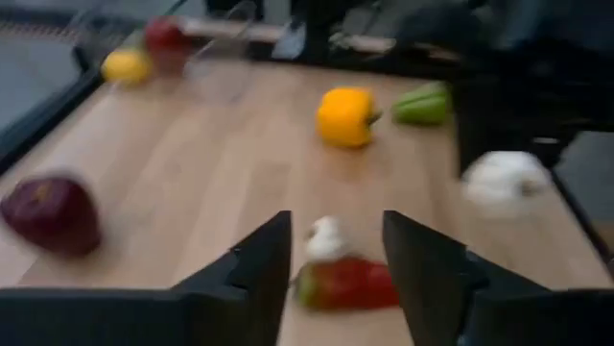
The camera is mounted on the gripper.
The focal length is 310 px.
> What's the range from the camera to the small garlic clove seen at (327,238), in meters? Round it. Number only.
0.30
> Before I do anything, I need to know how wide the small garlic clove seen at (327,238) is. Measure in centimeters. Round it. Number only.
4
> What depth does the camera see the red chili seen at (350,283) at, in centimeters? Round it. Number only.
28
